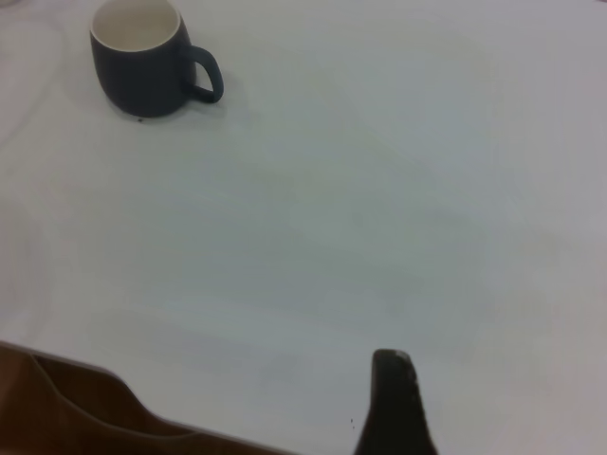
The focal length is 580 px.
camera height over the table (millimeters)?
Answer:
456
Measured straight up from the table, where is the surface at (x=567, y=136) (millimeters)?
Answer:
0
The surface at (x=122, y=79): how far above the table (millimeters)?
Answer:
55
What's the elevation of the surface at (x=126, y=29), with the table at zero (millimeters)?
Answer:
62
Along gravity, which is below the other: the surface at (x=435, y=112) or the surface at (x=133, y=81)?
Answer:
surface at (x=435, y=112)
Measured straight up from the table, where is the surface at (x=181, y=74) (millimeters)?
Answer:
48
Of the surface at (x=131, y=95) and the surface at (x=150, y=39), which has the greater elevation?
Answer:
surface at (x=150, y=39)
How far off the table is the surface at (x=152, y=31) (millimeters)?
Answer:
63
